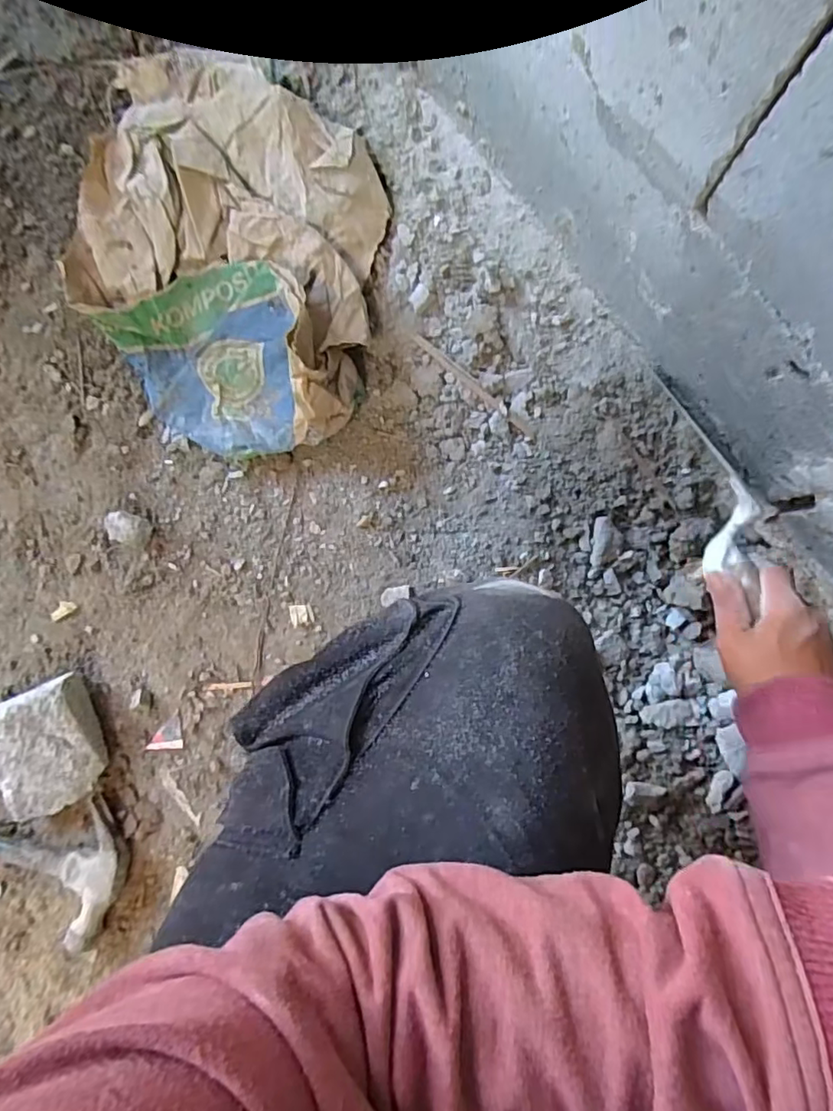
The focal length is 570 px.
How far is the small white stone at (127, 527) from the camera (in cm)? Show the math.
Edge pixels: (103, 528), (151, 528)
True size ~ 4.6 cm
Size in pixels = 151 - 103 = 48 px
Depth = focal length * true size / size in pixels = 570 * 4.6 / 48 = 54.6 cm
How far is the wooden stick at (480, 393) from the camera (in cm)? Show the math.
Edge pixels: (411, 335), (534, 434)
True size ~ 14.7 cm
Size in pixels = sqrt((534 - 411)**2 + (434 - 335)**2) = 158 px
Depth = focal length * true size / size in pixels = 570 * 14.7 / 158 = 53.0 cm
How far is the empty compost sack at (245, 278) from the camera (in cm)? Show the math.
Edge pixels: (225, 62), (225, 456)
True size ~ 34.7 cm
Size in pixels = 456 - 62 = 394 px
Depth = focal length * true size / size in pixels = 570 * 34.7 / 394 = 50.2 cm
